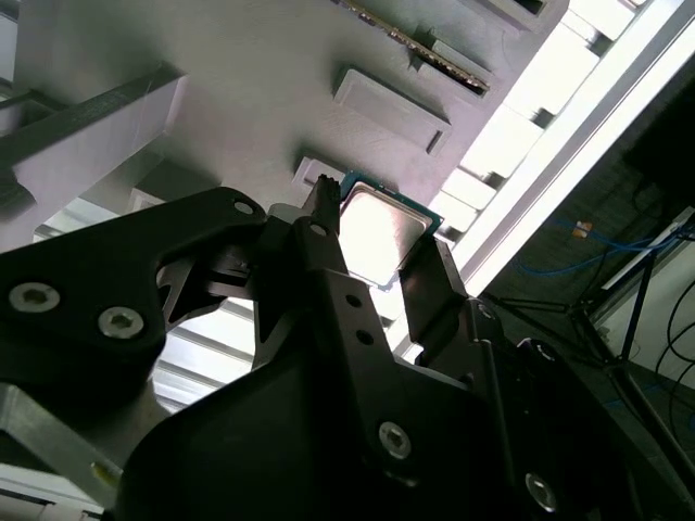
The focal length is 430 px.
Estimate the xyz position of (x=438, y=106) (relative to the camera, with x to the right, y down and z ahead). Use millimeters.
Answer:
(46, -75, 214)

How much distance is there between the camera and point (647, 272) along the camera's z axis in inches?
41.06

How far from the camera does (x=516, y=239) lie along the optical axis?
261 mm

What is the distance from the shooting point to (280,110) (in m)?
0.216

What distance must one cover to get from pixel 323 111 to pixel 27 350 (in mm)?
181

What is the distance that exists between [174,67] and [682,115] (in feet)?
4.057

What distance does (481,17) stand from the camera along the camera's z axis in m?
0.192

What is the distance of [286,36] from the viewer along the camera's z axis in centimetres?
19.8

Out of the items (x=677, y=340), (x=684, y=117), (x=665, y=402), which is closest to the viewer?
(x=684, y=117)

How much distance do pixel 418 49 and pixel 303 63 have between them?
0.057 m

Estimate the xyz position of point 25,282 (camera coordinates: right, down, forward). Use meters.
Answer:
(-0.050, 0.004, 0.066)

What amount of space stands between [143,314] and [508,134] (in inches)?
8.32

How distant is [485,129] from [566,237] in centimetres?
115.6

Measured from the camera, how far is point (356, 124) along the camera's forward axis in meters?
0.219

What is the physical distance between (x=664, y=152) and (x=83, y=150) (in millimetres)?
1306

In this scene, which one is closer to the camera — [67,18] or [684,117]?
[67,18]

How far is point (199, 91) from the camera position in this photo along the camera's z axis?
212mm

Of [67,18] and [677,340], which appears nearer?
[67,18]

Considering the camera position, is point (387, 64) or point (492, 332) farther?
point (387, 64)

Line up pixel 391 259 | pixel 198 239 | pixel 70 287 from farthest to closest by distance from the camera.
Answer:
pixel 391 259
pixel 198 239
pixel 70 287

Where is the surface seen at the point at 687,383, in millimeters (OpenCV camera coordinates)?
(1108, 411, 1379)

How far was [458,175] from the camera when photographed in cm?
24.1

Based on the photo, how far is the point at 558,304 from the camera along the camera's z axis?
4.108 ft
